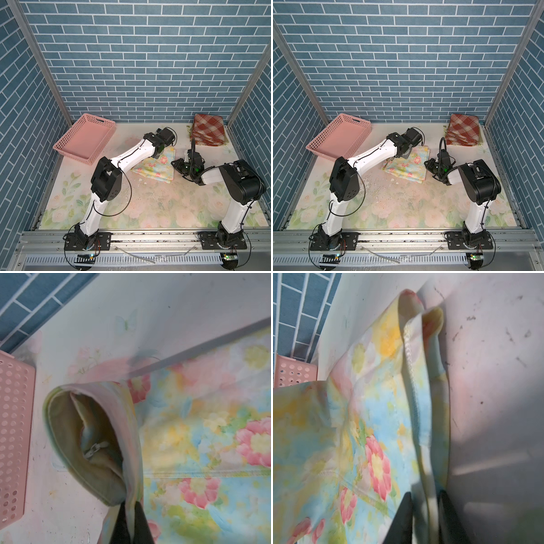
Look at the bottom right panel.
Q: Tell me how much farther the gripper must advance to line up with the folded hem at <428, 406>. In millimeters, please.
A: 14 mm.
